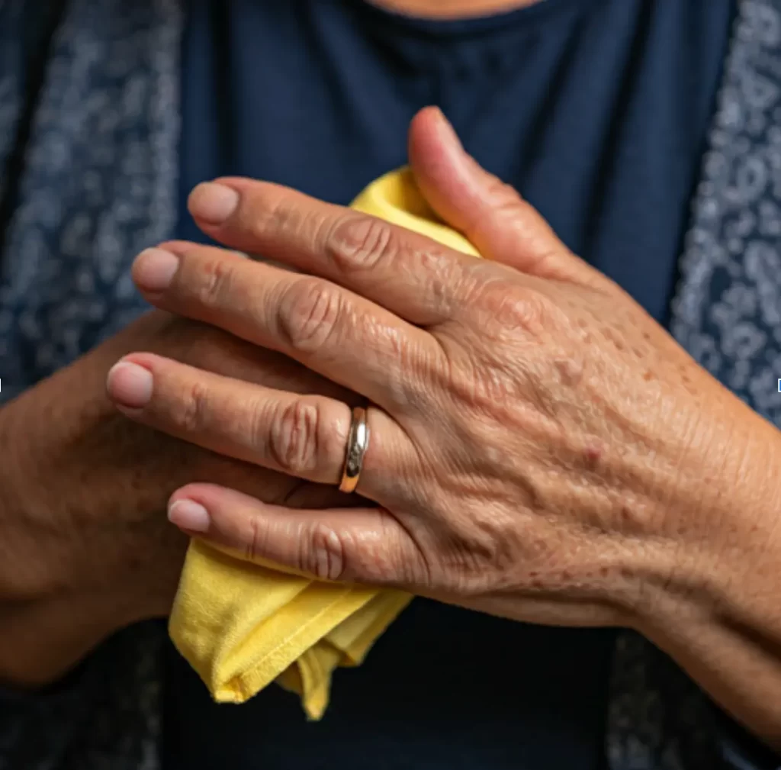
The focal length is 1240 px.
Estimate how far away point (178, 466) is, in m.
0.337
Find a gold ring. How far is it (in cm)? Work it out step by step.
Pixel: (355, 450)
Edges: (348, 493), (361, 407)
Size in the image = √((361 - 348)² + (493 - 407)²) = 87 px
Physical size ≈ 2.2 cm
Depth = focal length × physical size / size in the image = 1240 × 2.2 / 87 = 31.4 cm
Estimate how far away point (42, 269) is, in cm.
39.2
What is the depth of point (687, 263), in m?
0.357
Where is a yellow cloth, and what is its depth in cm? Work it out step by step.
Pixel: (278, 603)
Edges: (242, 700), (419, 192)
Size in the image = √((419 - 242)² + (700 - 192)²) = 538 px
Physical size ≈ 13.7 cm
Depth = focal length × physical size / size in the image = 1240 × 13.7 / 538 = 31.6 cm
